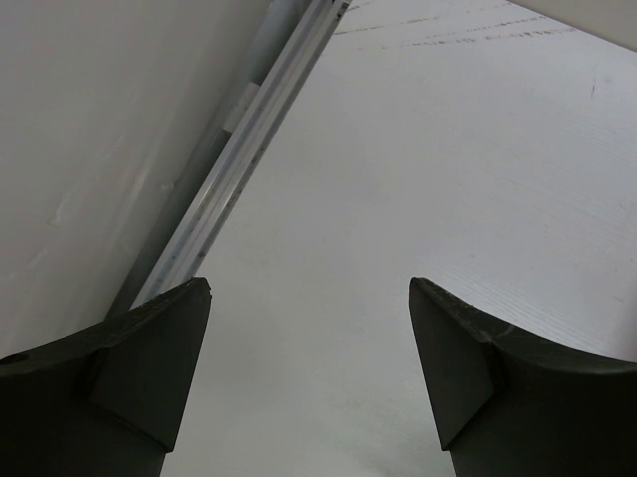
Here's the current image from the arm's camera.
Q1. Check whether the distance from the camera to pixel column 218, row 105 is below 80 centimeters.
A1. Yes.

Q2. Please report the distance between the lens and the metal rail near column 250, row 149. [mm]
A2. Around 439 millimeters.

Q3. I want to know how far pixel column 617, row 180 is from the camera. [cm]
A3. Around 41.1 centimeters.

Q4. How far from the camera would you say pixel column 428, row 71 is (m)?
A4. Around 0.441 meters.

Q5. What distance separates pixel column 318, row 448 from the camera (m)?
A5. Around 0.372 meters.

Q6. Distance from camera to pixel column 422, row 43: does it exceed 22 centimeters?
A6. Yes.

